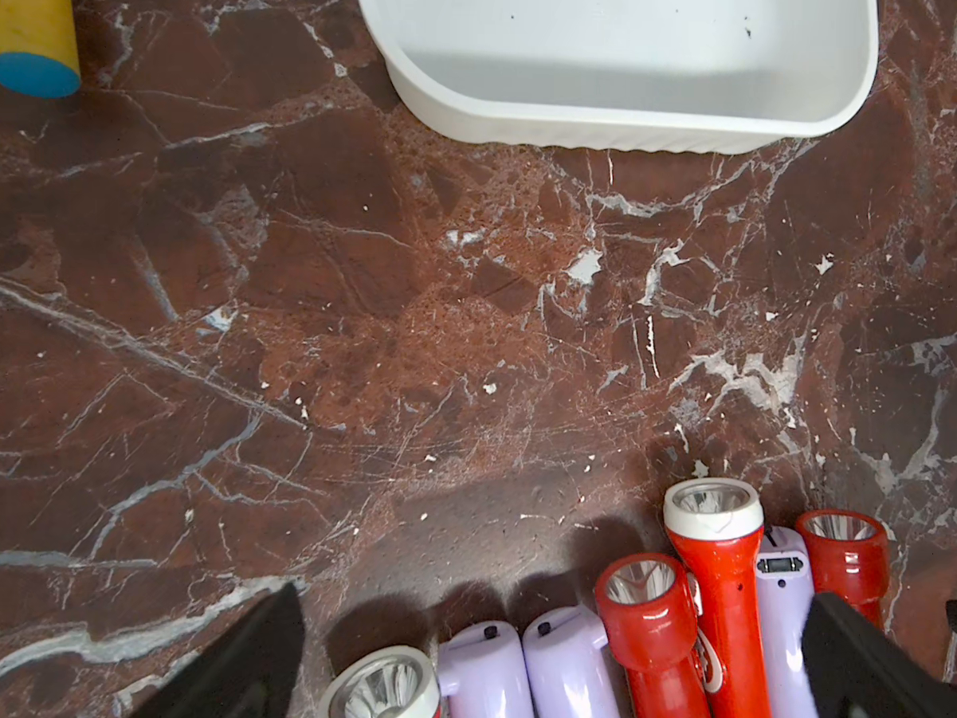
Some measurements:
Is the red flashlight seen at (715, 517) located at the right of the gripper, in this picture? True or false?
true
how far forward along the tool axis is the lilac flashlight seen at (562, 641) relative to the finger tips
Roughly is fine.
9 cm
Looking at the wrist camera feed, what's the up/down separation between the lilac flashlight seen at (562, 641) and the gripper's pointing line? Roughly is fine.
14 cm down
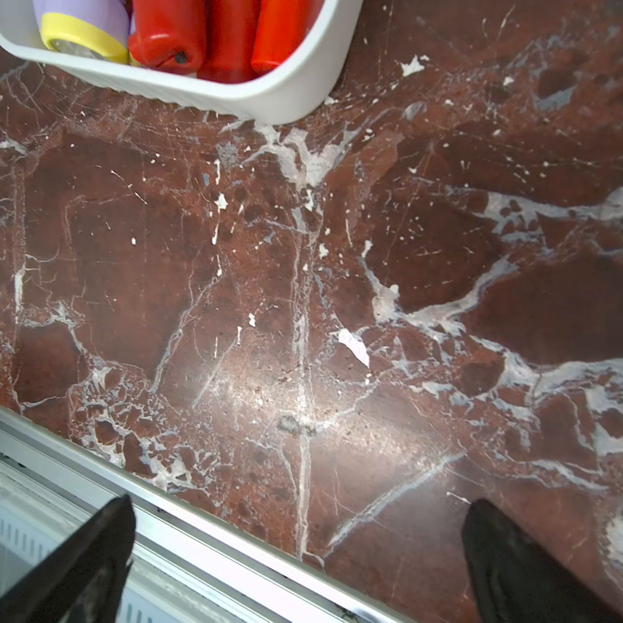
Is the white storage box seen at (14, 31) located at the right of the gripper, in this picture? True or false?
false
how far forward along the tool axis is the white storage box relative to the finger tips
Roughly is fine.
22 cm
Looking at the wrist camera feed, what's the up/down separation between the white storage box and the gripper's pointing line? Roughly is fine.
14 cm up
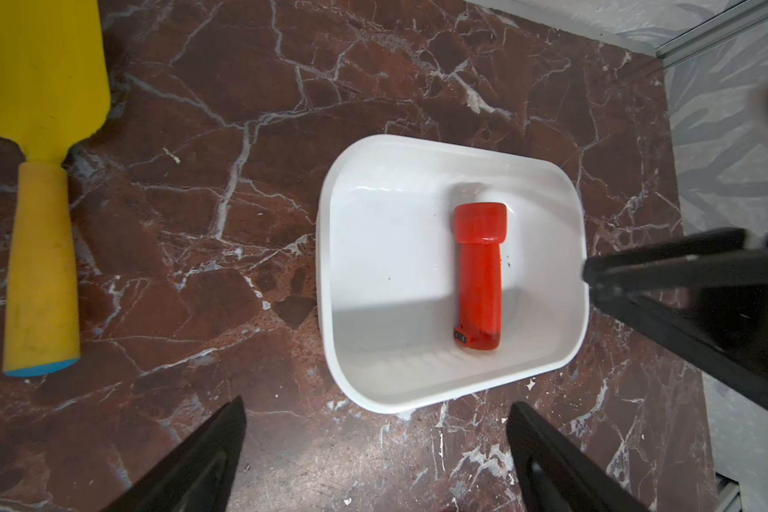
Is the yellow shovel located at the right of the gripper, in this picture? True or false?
false
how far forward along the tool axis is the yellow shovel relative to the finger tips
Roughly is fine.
11 cm
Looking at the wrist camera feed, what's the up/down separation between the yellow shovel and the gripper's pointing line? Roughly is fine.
9 cm up
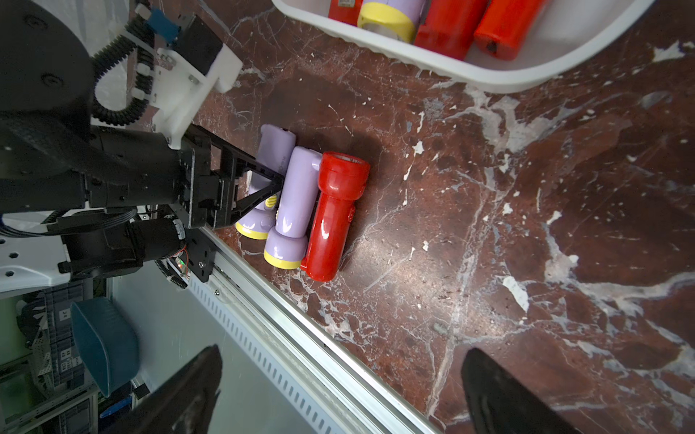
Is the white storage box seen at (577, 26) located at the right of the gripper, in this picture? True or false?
true
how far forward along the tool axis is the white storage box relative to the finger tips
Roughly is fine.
13 cm
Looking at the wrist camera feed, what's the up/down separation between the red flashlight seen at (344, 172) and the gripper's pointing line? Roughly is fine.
3 cm up
